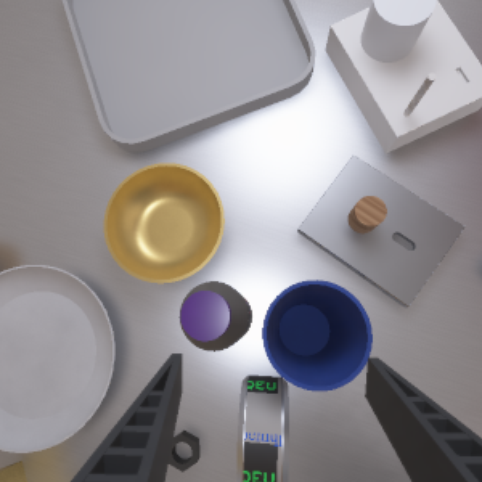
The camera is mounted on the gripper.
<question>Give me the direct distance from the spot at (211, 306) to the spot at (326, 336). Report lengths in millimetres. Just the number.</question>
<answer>156</answer>
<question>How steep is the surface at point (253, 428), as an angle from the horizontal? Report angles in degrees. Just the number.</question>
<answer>19</answer>
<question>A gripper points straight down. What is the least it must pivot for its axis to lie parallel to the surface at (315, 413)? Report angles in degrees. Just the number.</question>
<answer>90</answer>
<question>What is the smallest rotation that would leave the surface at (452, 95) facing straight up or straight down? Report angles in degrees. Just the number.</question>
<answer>0</answer>
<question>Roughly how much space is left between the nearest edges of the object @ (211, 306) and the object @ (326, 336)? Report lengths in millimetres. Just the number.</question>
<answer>11</answer>
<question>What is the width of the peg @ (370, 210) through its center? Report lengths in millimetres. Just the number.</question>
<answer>25</answer>
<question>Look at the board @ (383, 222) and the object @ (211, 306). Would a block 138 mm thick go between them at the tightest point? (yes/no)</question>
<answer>No.</answer>
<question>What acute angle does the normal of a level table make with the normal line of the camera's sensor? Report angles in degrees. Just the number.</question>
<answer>11</answer>
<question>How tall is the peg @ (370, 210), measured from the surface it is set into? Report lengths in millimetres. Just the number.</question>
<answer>32</answer>
